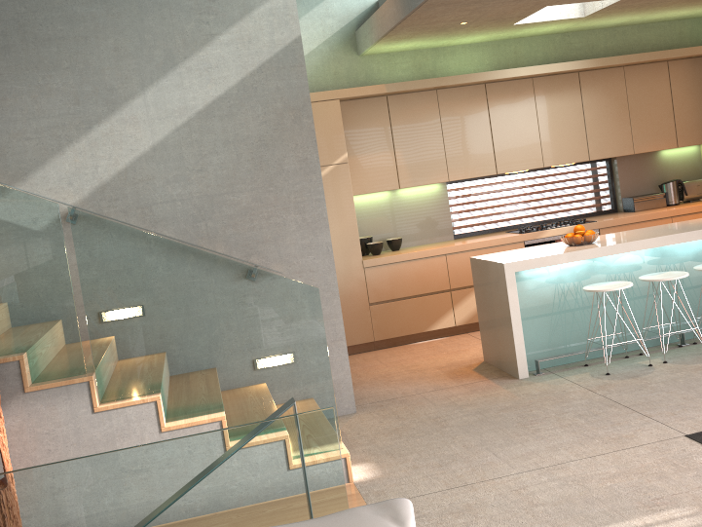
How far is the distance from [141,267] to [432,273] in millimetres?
4287

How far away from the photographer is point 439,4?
6.64 metres

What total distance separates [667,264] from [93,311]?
15.0 ft

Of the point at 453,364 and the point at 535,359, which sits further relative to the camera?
the point at 453,364

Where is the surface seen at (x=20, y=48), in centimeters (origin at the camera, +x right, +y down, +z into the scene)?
(-220, -144, 576)

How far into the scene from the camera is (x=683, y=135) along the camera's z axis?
920 centimetres

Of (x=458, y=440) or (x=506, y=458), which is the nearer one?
(x=506, y=458)

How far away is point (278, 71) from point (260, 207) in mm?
979

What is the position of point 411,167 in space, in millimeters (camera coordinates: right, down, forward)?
(611, -975, 8651)

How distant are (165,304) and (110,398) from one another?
0.58 meters

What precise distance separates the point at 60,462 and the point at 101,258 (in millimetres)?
2176

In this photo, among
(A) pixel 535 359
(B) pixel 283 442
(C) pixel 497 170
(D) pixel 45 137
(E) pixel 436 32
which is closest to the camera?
(B) pixel 283 442

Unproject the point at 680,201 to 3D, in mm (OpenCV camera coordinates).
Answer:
(3658, -692, 9433)

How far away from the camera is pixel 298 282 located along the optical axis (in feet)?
16.0

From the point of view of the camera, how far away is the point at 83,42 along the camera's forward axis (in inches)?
230

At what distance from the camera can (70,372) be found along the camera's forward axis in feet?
15.4

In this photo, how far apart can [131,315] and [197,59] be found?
6.94 feet

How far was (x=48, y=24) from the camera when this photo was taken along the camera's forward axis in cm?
578

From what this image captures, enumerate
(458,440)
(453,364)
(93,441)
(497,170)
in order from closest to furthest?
(93,441) → (458,440) → (453,364) → (497,170)

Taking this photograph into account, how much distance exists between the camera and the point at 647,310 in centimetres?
694

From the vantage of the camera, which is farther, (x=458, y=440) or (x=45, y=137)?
(x=45, y=137)

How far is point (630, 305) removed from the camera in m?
6.91

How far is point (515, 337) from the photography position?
6.56 meters
